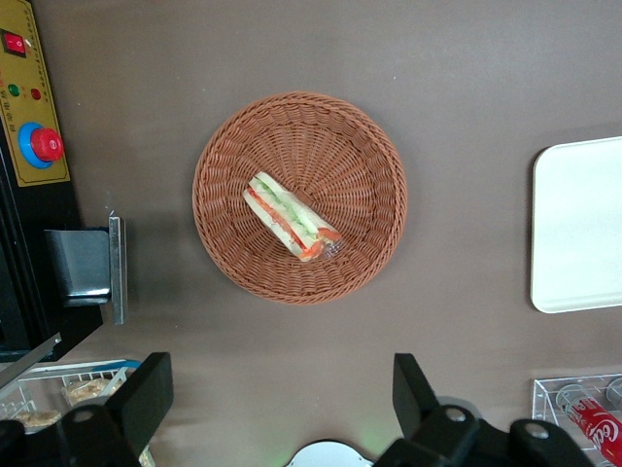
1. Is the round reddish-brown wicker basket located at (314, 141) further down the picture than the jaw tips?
no
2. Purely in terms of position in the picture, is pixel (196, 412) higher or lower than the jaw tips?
lower
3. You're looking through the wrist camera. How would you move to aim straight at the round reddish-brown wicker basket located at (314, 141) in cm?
right 1.5cm and up 12.5cm
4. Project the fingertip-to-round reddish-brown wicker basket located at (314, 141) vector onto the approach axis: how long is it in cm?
approximately 39.3cm
